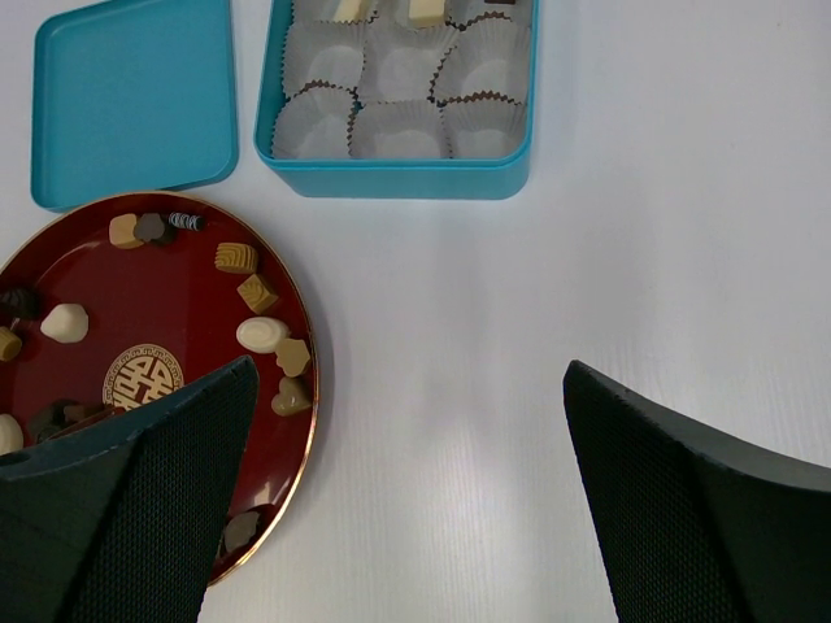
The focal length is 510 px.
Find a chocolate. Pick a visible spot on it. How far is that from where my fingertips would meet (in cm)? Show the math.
Where the fingertips would meet: pixel (407, 372), depth ≈ 14.9 cm
Chocolate: pixel (261, 334), depth ≈ 36.2 cm
Forward = object depth - fingertip depth = 36.2 - 14.9 = 21.3 cm
Right of the fingertips ≈ -10.8 cm
Down from the fingertips ≈ -0.1 cm
Straight-line distance = √(forward² + right² + down²) = √(21.3² + (-10.8)² + (-0.1)²) = 23.9 cm
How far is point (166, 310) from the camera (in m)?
0.39
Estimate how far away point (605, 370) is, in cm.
33.2
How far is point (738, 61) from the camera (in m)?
0.35
